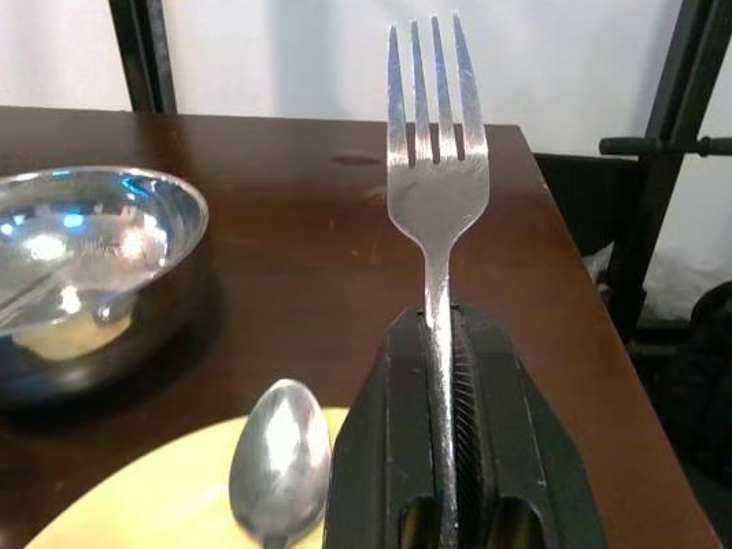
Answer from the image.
The distance between the lens and the spot at pixel [250, 285] is 361mm.
When the spot at pixel [414, 379] and the spot at pixel [285, 13] are compared by camera distance, the farther is the spot at pixel [285, 13].
The estimated depth of the spot at pixel [100, 219] from the camera is 328mm.
In this photo, of the spot at pixel [92, 248] and the spot at pixel [196, 240], the more distant one is the spot at pixel [92, 248].
Looking through the camera, the spot at pixel [40, 253] is about 317mm away.
